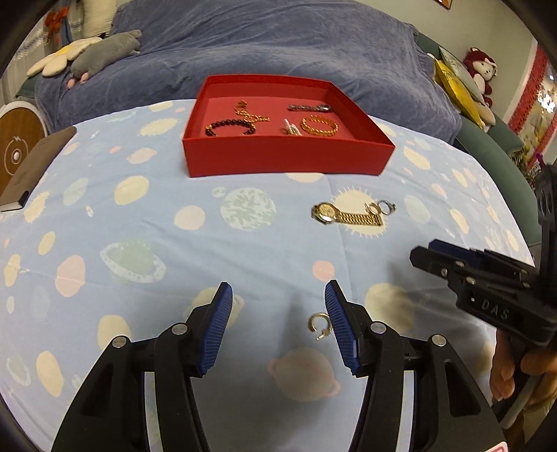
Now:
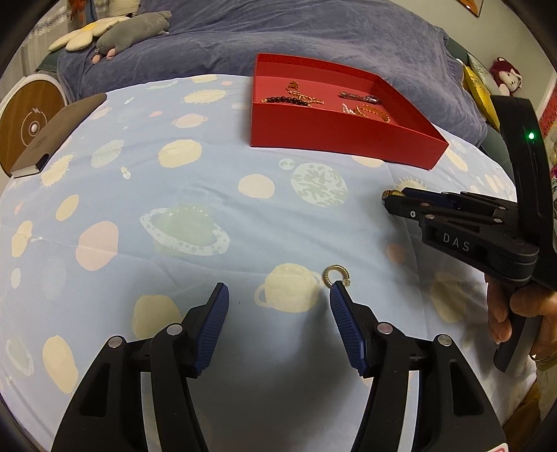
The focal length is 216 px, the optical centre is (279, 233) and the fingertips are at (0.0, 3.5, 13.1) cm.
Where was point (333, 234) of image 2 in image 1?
[256, 257]
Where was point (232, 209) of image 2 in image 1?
[168, 242]
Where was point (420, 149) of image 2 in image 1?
[364, 157]
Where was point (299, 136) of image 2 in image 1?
[230, 163]
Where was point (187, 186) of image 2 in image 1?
[134, 222]
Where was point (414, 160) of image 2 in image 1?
[359, 168]
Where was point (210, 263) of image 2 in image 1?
[151, 288]
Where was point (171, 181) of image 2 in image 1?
[122, 218]
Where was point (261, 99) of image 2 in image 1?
[205, 126]
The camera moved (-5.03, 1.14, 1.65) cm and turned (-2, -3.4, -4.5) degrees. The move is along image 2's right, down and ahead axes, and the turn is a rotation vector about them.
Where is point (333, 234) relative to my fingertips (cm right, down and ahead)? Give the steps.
Same point in image 1: (256, 257)
Lens distortion: small
Corrected for the turn = (256, 257) rotated by (2, 3.4, 4.5) degrees = (267, 248)
Shift in x = 267 - 333 = -66 px
Pixels from centre = 267 - 279 = -12 px
Depth = (focal length × move right - pixels from centre × move ahead) / shift = (216 × (-5.03) - (-12) × 1.65) / (-66) = (-1086.48 - (-19.8)) / (-66) = -1066.68 / (-66) = 16.2 cm
Right of the camera = (x - centre x) × depth / focal length = (333 - 279) × 16.2 / 216 = 4.0 cm
Down from the camera = (y - centre y) × depth / focal length = (234 - 233) × 16.2 / 216 = 0.1 cm
Offset = (right, down, depth) - fingertips = (4.0, 0.1, 16.2) - (0.0, 3.5, 13.1) = (4.0, -3.4, 3.1) cm
Would the fingertips close on that exact spot? no
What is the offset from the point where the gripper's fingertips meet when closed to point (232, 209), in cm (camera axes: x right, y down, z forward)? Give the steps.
Same point in image 1: (168, 242)
Lens distortion: too large to triangulate
Depth ≈ 15.9 cm
Right of the camera = (x - centre x) × depth / focal length = (232 - 279) × 15.9 / 216 = -3.5 cm
Down from the camera = (y - centre y) × depth / focal length = (209 - 233) × 15.9 / 216 = -1.8 cm
Offset = (right, down, depth) - fingertips = (-3.5, -1.8, 15.9) - (0.0, 3.5, 13.1) = (-3.5, -5.3, 2.8) cm
Would the fingertips close on that exact spot? no
